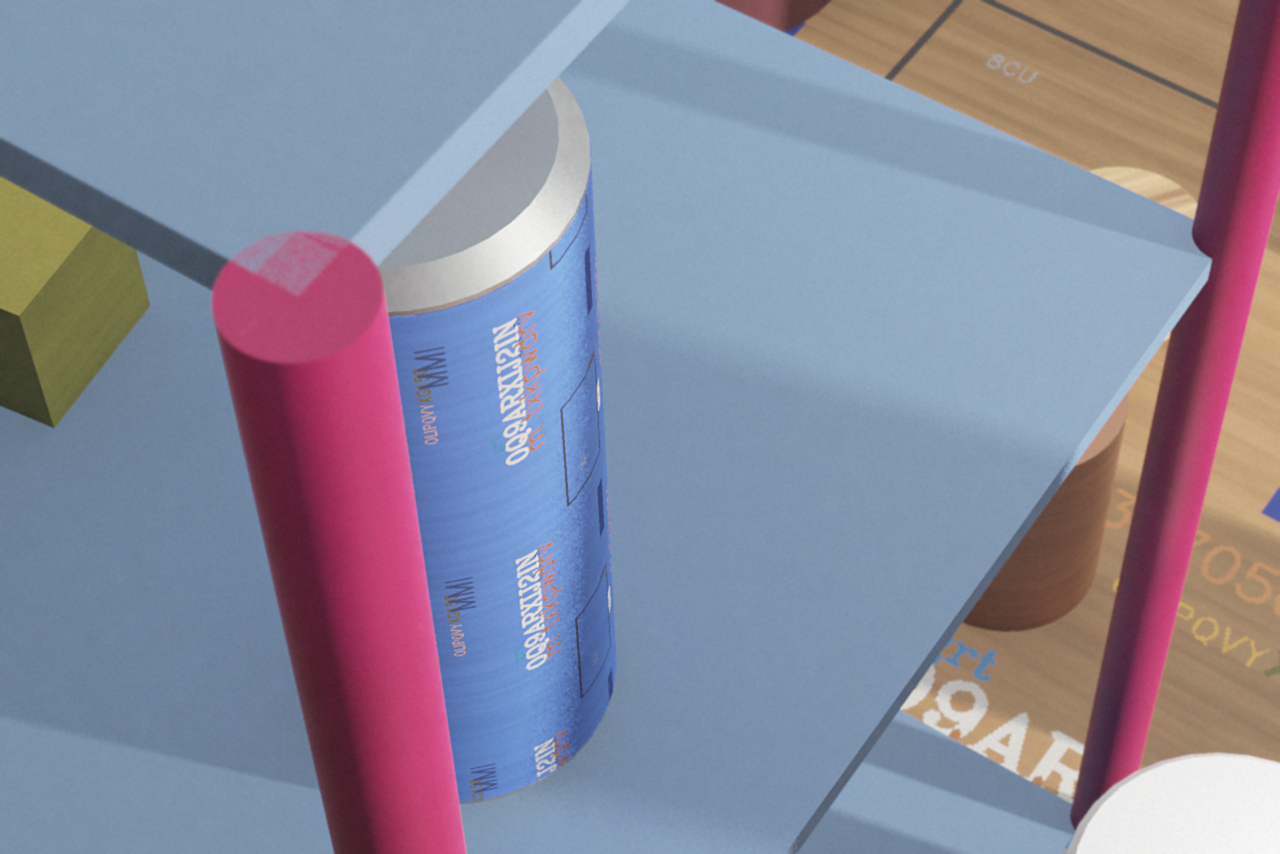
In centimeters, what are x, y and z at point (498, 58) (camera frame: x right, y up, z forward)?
(-1.3, 3.3, 24.6)

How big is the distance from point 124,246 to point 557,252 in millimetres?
167

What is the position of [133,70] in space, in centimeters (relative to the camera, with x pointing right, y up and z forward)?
(-4.5, 3.2, 24.6)

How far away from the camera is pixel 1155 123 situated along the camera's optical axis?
86.3cm

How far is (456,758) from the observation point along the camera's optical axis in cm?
44.1

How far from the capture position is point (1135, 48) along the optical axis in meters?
0.88

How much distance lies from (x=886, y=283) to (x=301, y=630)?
27.9cm

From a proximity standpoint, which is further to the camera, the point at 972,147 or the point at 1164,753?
the point at 1164,753

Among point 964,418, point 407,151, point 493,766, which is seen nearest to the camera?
point 407,151

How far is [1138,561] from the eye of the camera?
60.8 centimetres

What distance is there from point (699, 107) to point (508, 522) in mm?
177

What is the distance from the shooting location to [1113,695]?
651 mm

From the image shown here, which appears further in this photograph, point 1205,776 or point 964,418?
point 1205,776

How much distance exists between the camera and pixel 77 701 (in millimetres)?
471

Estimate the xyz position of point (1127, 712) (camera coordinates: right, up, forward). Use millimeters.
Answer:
(115, -67, 654)

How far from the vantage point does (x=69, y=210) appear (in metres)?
0.24

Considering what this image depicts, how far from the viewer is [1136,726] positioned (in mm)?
660

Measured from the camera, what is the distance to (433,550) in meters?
0.40

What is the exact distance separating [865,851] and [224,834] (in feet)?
0.93

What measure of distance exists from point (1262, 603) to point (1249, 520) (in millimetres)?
28

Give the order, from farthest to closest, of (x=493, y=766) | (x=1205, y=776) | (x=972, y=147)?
(x=1205, y=776) > (x=972, y=147) > (x=493, y=766)

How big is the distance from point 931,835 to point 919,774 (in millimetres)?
18

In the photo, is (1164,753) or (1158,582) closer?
(1158,582)
